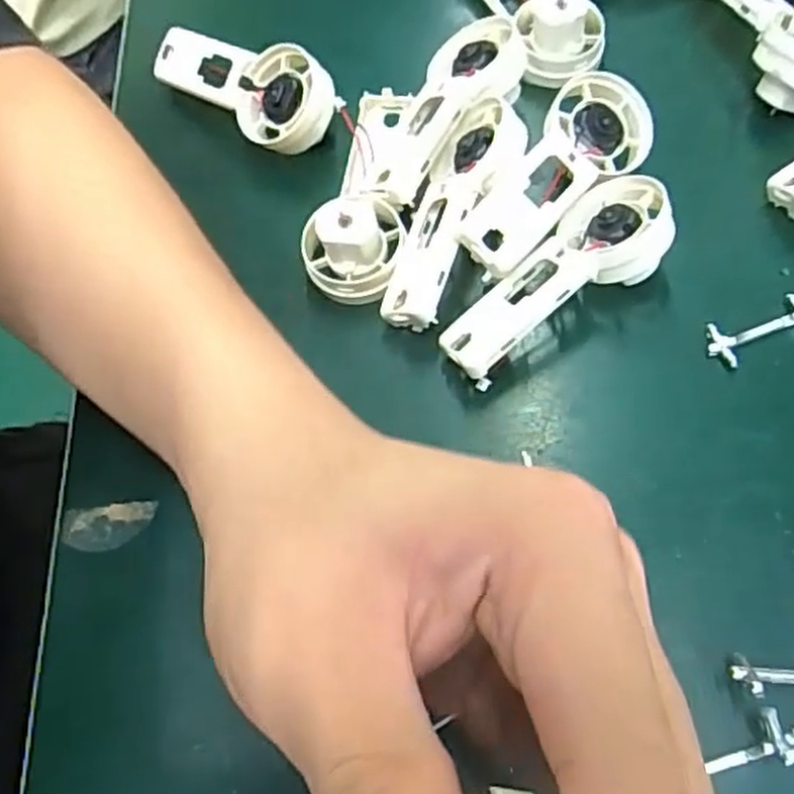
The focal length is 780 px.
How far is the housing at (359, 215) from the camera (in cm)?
29.6
